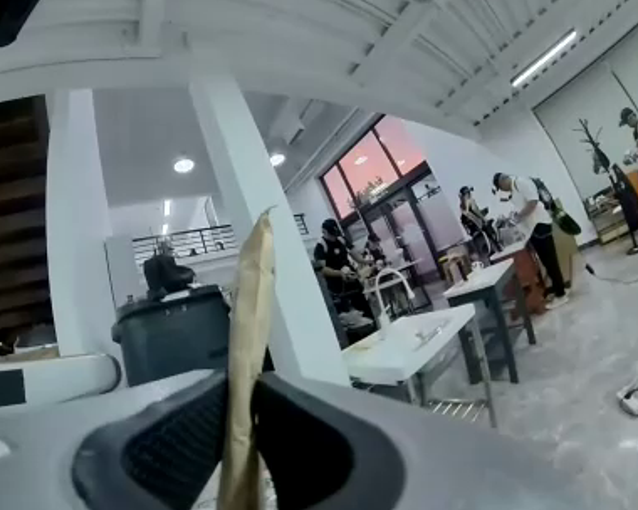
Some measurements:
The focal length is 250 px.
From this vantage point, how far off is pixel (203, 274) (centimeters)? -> Estimated at 615.7 cm.
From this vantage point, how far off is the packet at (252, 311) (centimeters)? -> Estimated at 10.1 cm.
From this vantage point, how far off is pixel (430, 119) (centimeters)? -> Estimated at 335.6 cm.
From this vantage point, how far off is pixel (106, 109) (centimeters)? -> Estimated at 309.1 cm.
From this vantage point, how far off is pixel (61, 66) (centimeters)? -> Estimated at 68.7 cm.
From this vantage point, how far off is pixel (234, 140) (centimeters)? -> Estimated at 109.6 cm.
